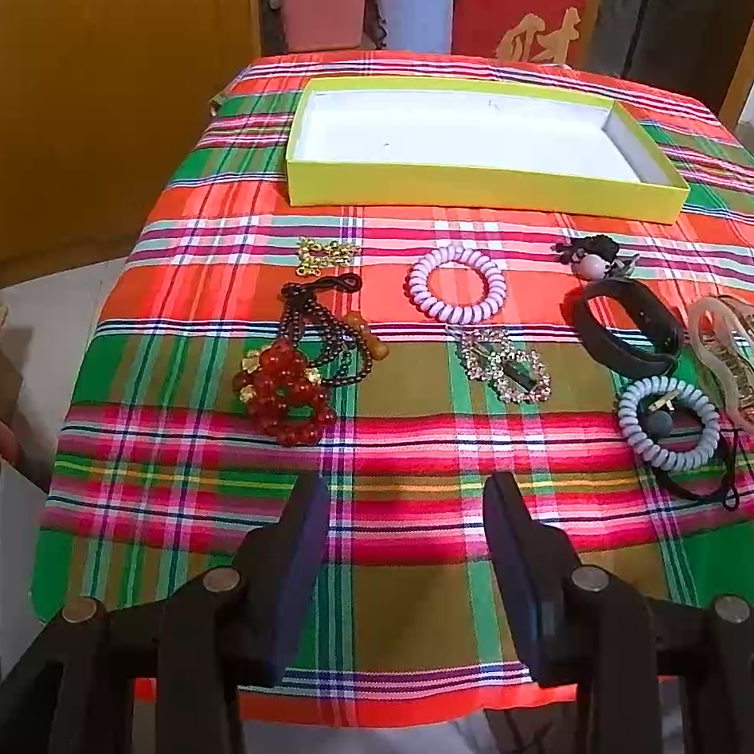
To hold on to the yellow box seen at (660, 194) for as long as possible while panning, which way should the camera go, left or right?
Right.

Suppose a toy car drives from the yellow box seen at (660, 194) straight to the photo's left side. Does it have to cross the middle of the photo?
Yes.

